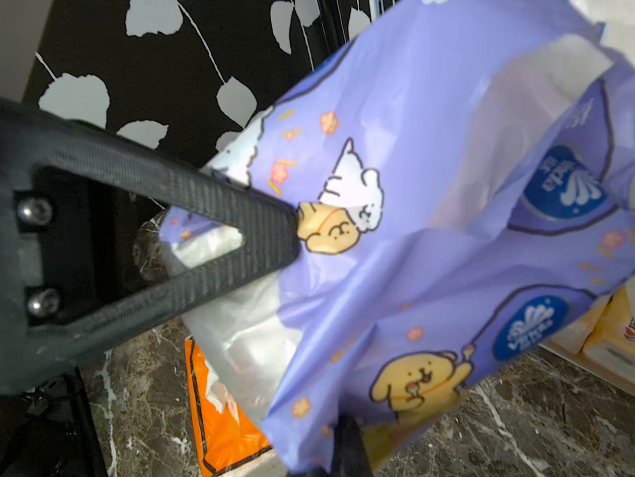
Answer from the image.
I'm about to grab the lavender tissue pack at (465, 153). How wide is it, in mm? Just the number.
93
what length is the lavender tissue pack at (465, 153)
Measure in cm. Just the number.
13
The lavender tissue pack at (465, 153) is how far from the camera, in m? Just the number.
0.08
